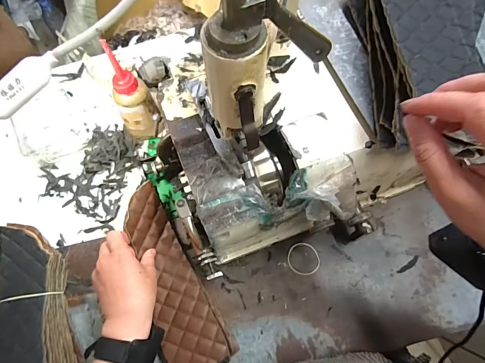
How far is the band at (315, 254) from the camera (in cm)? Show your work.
Edges: (286, 259), (320, 259)
Physical size ~ 5.0 cm
Apparent size = 320 - 286 = 34 px
Focal length ~ 320 px
Depth = focal length * physical size / apparent size = 320 * 5.0 / 34 = 47.1 cm
